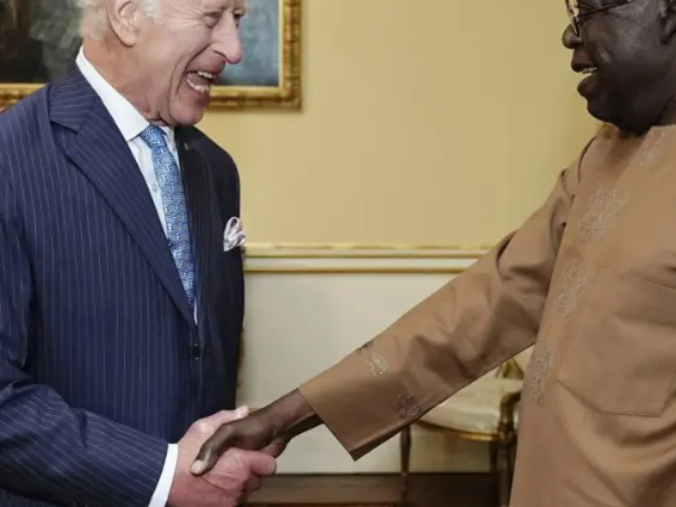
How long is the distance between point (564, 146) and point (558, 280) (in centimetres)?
367

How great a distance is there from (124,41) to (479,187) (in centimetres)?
360

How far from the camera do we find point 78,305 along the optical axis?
1.77 metres

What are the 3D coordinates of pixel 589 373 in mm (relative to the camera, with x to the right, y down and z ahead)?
(336, 161, 1649)

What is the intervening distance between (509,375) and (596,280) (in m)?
3.43

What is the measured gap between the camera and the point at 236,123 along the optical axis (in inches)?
209

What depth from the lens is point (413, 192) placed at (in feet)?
17.6

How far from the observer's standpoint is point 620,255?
165cm

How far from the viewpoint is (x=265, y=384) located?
5412 mm

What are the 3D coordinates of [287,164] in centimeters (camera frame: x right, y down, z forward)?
(-21, -38, 533)

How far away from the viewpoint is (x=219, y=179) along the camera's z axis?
84.2 inches

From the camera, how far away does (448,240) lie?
17.7ft

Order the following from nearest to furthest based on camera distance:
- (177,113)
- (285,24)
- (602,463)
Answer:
(602,463) < (177,113) < (285,24)

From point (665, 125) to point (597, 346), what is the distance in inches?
12.6

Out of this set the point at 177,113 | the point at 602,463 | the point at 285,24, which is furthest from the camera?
the point at 285,24

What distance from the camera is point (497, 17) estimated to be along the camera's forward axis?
526 cm

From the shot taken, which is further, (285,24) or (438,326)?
(285,24)

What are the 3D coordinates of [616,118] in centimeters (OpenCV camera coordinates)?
(38, -19, 171)

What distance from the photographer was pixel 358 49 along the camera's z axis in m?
5.28

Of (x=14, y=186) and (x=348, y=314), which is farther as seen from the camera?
(x=348, y=314)

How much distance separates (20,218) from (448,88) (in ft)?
12.3

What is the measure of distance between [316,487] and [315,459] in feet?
0.70

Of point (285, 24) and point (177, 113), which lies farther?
point (285, 24)
